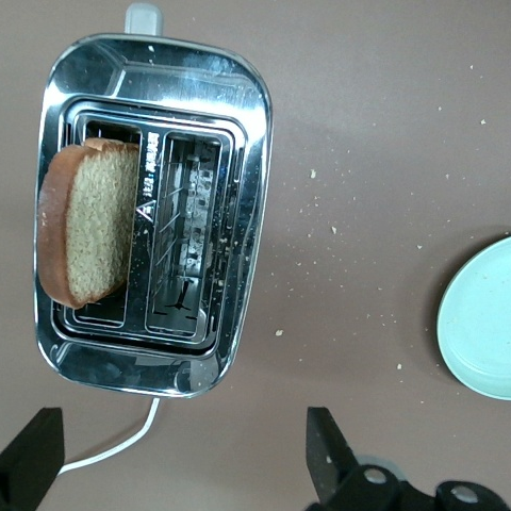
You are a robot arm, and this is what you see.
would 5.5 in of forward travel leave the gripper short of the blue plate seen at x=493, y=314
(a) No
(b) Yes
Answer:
(b)
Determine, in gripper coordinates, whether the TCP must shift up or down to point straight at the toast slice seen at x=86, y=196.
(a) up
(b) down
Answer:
(a)
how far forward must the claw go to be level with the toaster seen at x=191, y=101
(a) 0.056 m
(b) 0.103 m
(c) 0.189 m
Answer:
(b)
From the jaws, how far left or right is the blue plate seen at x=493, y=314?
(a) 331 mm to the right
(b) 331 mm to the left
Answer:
(a)
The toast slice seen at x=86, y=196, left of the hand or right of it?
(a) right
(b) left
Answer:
(b)
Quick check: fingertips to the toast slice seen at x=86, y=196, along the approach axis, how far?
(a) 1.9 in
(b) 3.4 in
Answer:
(b)
